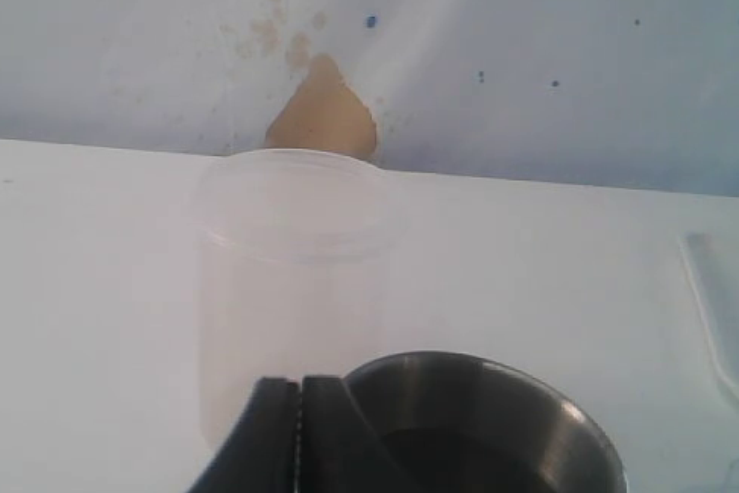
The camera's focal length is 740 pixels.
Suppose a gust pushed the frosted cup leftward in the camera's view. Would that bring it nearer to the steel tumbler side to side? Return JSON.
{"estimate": "no"}

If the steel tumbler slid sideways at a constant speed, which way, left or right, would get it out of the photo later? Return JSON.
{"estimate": "left"}

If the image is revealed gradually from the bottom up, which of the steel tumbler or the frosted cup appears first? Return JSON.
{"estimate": "the steel tumbler"}

